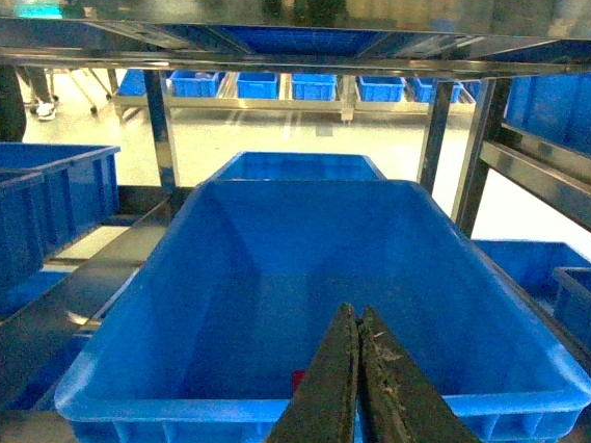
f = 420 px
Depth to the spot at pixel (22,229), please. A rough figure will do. 70 centimetres
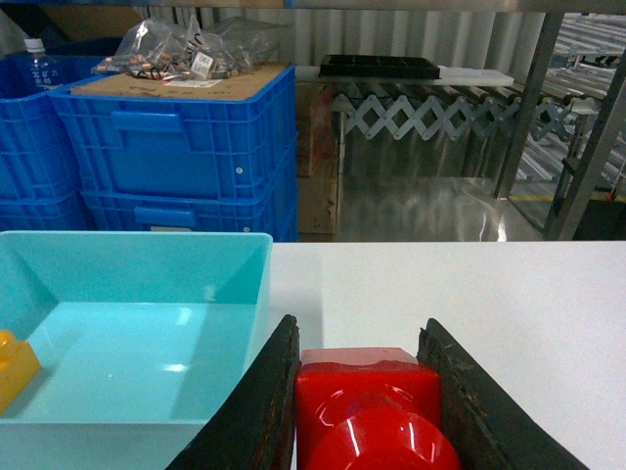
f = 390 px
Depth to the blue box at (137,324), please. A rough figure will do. 46 centimetres
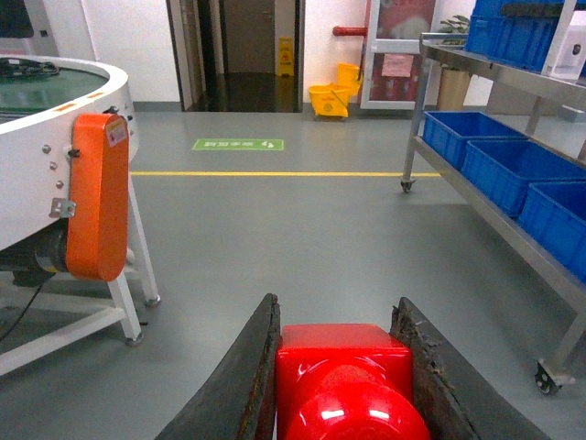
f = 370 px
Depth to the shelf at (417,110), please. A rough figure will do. 219 centimetres
